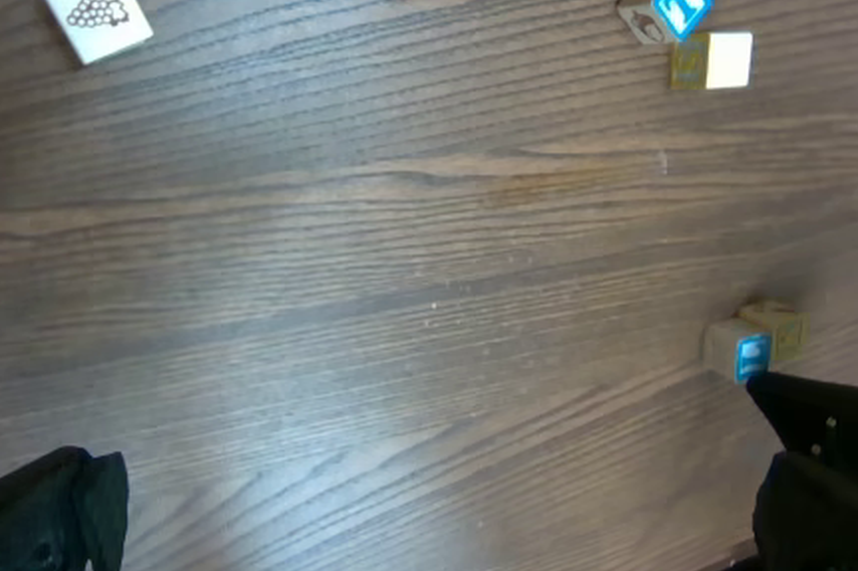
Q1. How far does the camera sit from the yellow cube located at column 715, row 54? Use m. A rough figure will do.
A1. Approx. 0.36 meters

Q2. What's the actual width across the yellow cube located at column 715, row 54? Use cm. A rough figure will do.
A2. Approx. 3 centimeters

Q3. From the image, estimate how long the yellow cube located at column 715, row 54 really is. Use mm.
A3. Approx. 43 millimeters

